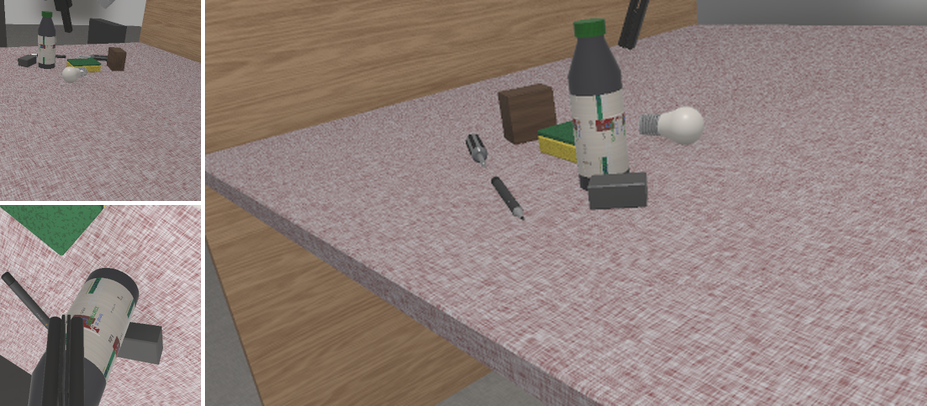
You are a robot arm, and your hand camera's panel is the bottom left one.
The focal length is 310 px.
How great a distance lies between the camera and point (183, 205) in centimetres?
21.9

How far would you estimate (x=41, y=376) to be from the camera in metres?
0.21

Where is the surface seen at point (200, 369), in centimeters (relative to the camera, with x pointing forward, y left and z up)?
(33.2, -10.2, -6.5)

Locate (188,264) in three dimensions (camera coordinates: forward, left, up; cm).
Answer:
(25.0, -6.9, 3.3)

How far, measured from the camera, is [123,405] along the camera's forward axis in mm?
438

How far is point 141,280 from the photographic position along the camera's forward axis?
0.908 ft

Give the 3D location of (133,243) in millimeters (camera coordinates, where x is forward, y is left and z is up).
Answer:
(253, -27, 51)

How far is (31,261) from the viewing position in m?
0.31

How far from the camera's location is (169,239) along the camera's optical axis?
240 mm

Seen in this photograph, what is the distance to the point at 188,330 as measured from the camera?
0.982ft

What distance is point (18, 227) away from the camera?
11.08 inches

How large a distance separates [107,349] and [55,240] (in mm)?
94

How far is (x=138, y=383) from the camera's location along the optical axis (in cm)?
39.0
